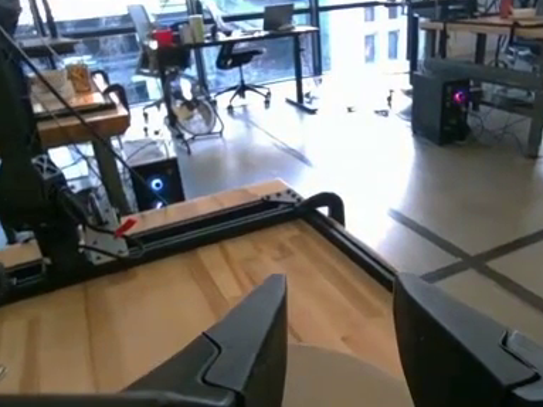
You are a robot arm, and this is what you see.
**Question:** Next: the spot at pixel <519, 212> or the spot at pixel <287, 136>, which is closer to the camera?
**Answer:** spot at pixel <519, 212>

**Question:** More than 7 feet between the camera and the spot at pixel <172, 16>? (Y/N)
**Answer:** Y

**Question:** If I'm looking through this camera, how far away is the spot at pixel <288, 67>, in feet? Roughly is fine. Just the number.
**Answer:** 16

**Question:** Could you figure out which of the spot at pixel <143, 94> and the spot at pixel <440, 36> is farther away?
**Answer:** spot at pixel <143, 94>

